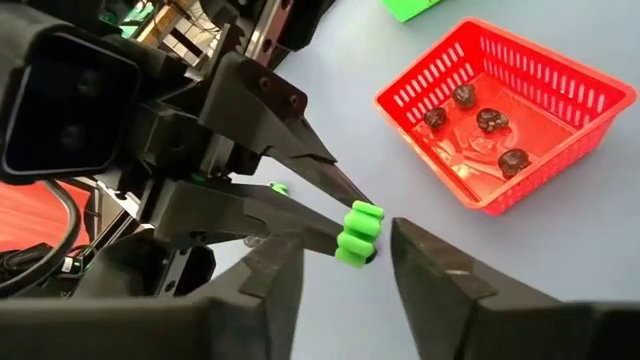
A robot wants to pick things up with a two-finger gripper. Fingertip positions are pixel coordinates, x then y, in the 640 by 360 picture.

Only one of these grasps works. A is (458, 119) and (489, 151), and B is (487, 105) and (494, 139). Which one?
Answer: B

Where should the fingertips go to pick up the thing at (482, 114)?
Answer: [[486, 105], [499, 138]]

